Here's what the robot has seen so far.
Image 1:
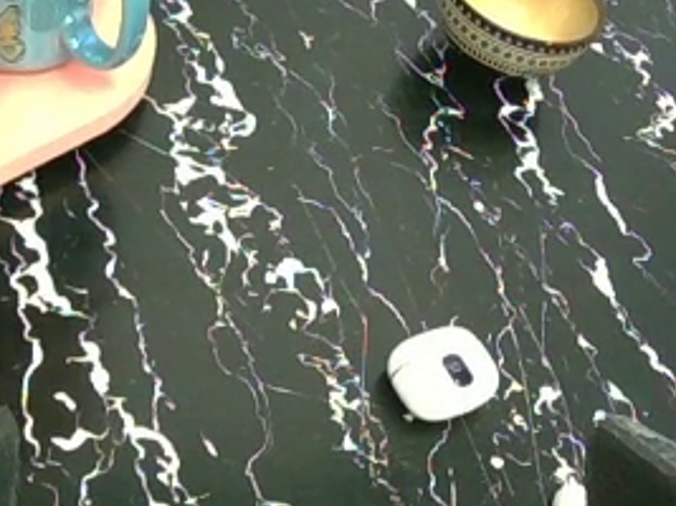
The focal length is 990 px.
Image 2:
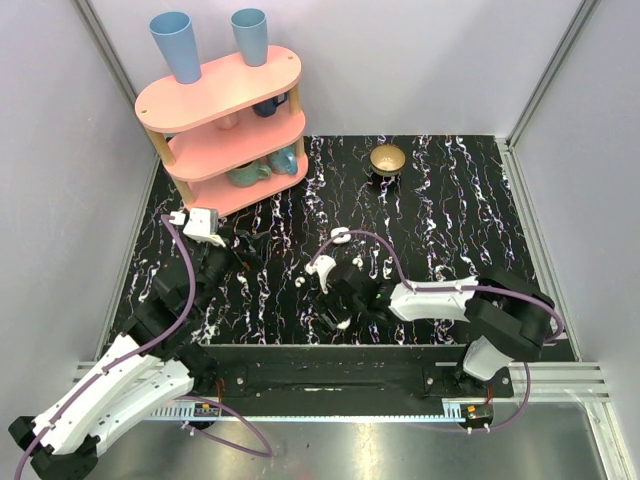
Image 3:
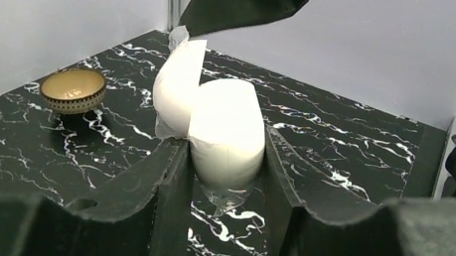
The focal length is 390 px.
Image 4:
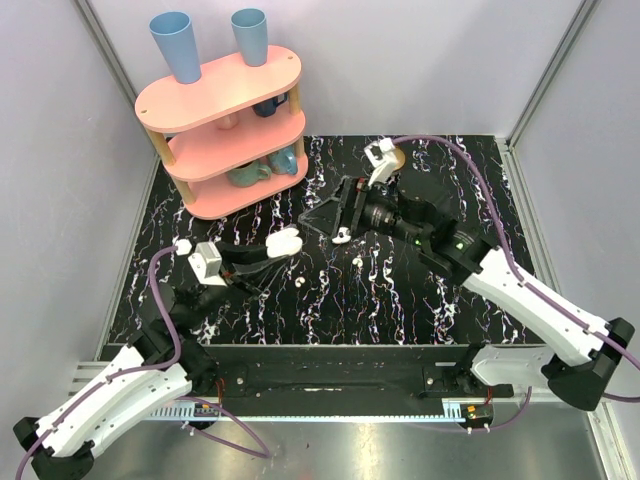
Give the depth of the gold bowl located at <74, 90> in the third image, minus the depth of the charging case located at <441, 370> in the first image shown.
216 mm
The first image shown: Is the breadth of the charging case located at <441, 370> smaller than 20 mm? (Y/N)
N
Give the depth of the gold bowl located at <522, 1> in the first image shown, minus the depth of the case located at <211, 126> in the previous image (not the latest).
547 mm
